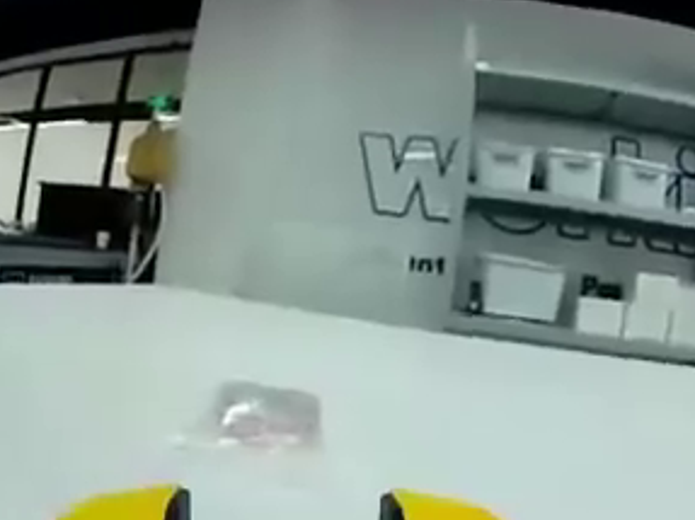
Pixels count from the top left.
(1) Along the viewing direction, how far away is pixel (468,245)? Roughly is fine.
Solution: Pixel (468,245) appears at a camera distance of 274 cm.
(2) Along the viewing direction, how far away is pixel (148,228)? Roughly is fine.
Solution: Pixel (148,228) appears at a camera distance of 271 cm.
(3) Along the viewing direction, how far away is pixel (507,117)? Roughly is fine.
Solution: Pixel (507,117) appears at a camera distance of 268 cm.
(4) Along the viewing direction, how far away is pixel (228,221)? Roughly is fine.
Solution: Pixel (228,221) appears at a camera distance of 284 cm.
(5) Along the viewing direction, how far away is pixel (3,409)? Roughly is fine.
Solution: Pixel (3,409) appears at a camera distance of 26 cm.
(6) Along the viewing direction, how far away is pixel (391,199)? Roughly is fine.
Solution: Pixel (391,199) appears at a camera distance of 282 cm.
